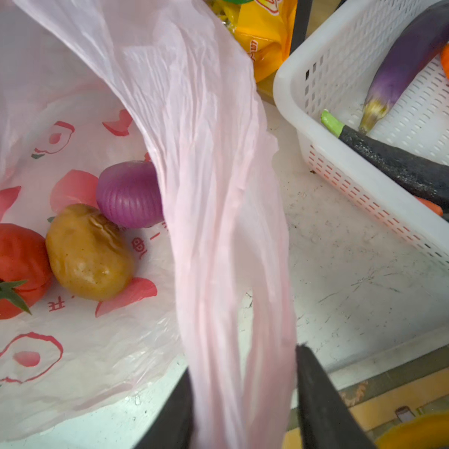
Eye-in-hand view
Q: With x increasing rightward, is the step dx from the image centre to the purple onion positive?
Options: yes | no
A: no
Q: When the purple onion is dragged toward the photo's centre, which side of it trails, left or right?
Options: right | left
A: left
